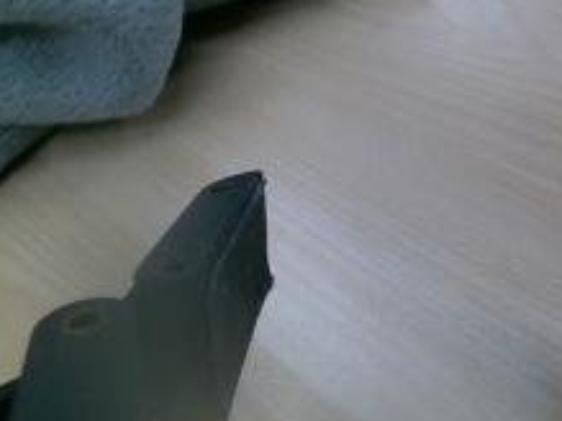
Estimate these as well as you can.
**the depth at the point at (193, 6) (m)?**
Estimated at 0.226 m.

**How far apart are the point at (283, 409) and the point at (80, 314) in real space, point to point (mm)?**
Roughly 82 mm.

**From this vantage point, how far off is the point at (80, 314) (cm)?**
About 7.2 cm.

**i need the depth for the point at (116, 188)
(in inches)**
It's roughly 8.0 in from the lens.

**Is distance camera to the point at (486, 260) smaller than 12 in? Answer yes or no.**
yes

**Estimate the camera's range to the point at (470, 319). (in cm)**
Maybe 13.9 cm.

